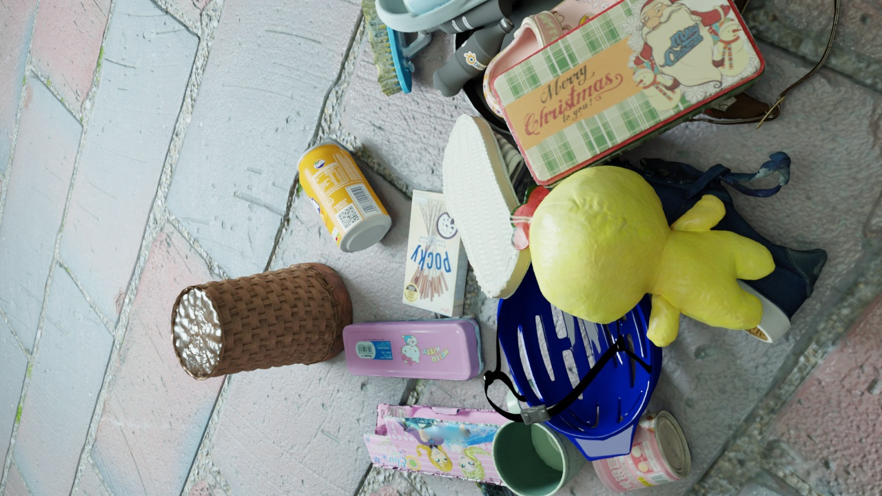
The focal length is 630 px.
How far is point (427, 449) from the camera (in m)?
0.731
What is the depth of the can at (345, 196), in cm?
85.2
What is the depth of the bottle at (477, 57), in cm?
70.0
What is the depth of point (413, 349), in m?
0.809
